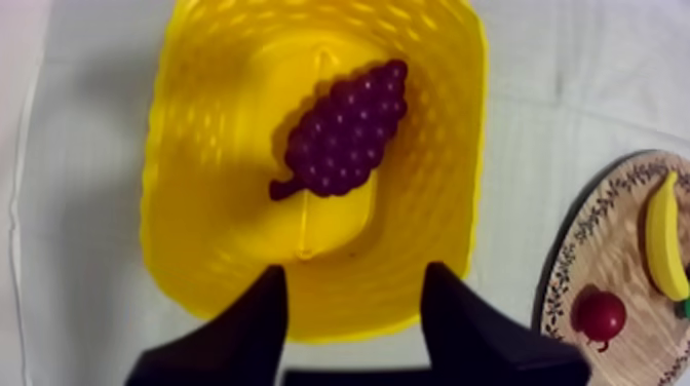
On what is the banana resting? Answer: On a round plate or board with a decorated rim
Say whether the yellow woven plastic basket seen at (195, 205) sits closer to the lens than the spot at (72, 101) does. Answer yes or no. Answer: yes
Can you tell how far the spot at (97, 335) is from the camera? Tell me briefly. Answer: It's 31.9 centimeters away.
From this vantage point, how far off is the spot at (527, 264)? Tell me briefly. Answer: The camera is 33.8 centimeters from the spot at (527, 264).
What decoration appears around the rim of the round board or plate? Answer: A dark, leafy, vine-like pattern
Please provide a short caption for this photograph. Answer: A gripper is positioned over a yellow basket containing a toy bunch of grapes, with more toy produce nearby.
